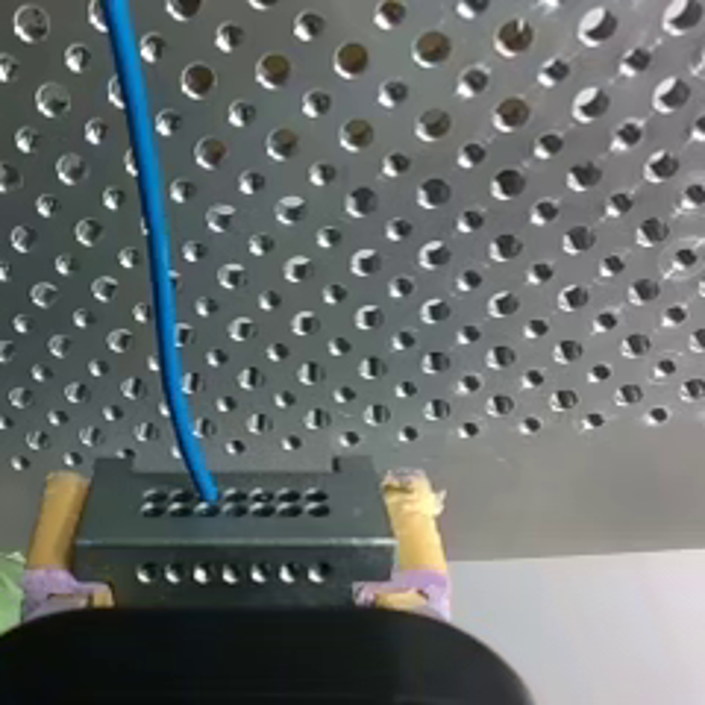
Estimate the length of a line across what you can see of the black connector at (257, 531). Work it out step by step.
True size ~ 3.9 cm
Edges: (77, 531), (389, 531)
Size in the image = 389 - 77 = 312 px
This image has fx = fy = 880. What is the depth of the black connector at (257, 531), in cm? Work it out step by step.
Distance = focal length * true size / size in the image = 880 * 3.9 / 312 = 11.0 cm
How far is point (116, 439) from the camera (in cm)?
31.3
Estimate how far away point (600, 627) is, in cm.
35.9
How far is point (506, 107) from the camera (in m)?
0.238
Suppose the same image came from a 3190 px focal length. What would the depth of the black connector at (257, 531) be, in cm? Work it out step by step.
Distance = focal length * true size / size in the image = 3190 * 3.9 / 312 = 39.9 cm
